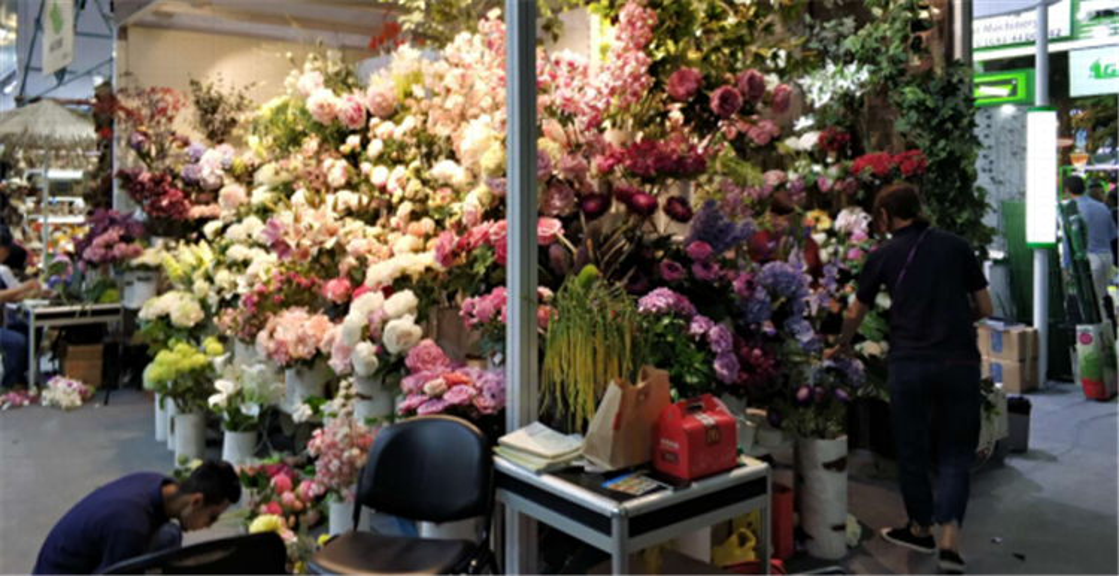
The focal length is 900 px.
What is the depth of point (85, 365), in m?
4.621
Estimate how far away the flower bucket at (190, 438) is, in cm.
435.5
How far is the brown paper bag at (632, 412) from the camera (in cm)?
249.4
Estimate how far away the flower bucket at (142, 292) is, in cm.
502.0
